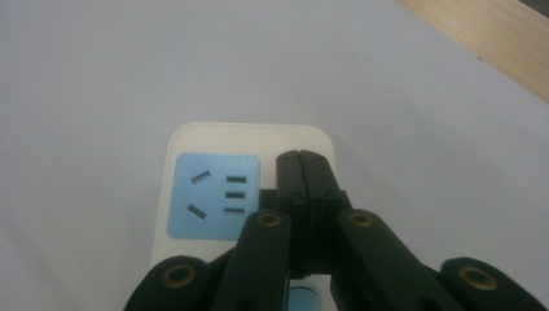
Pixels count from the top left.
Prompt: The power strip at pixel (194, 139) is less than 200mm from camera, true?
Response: yes

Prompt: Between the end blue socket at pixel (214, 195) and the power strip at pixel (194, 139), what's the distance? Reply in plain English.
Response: About 27mm apart.

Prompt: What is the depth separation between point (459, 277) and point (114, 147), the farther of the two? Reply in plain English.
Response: Something like 96mm.

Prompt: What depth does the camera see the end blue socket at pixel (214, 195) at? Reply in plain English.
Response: Its depth is about 115mm.

